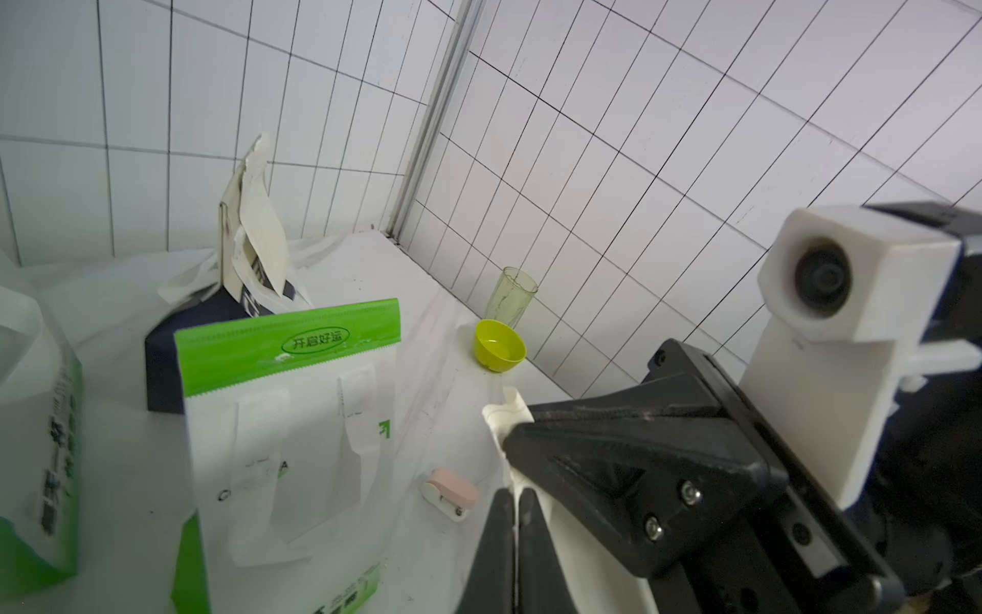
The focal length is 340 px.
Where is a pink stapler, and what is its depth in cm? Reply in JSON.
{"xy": [448, 491], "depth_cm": 42.7}
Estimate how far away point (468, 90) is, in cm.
75.6
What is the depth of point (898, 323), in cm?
8.8
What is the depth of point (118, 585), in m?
0.260
